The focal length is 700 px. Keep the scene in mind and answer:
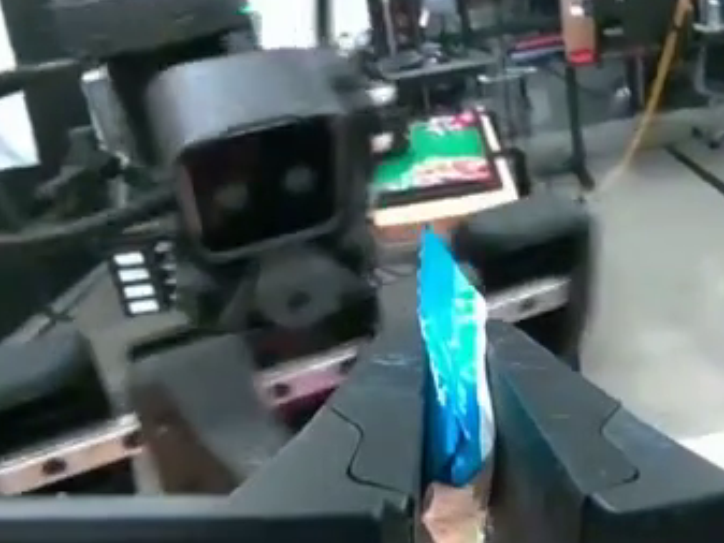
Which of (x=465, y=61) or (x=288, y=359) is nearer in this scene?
(x=288, y=359)

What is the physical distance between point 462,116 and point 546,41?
188.1cm

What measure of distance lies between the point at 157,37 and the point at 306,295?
0.091 meters

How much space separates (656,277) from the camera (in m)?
2.867

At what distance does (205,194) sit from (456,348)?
0.363 ft

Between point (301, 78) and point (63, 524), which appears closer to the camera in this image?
point (63, 524)

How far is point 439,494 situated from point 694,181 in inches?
165.88

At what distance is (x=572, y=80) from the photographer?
3.990m

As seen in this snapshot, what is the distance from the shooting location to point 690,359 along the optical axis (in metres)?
2.296

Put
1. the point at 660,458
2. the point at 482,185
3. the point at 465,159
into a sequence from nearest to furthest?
the point at 660,458 → the point at 482,185 → the point at 465,159

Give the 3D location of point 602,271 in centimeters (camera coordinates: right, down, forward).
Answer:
(107.0, -0.2, 304.9)

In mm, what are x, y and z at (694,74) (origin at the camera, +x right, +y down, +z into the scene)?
(1932, -1144, 3889)

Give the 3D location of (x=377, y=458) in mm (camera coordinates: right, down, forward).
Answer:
(1, 17, 65)

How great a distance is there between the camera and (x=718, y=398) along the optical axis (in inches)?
82.28

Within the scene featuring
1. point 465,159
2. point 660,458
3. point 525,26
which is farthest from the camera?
point 525,26

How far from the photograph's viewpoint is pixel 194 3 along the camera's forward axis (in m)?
0.211

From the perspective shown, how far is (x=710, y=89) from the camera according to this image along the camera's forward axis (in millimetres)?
4037

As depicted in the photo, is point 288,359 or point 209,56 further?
point 209,56

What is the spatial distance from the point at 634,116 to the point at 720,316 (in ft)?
6.693

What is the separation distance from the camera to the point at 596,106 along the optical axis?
4.150 meters

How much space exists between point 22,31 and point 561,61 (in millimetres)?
2818

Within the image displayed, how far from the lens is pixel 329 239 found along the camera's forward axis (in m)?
0.200

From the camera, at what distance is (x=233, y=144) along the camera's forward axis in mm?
177
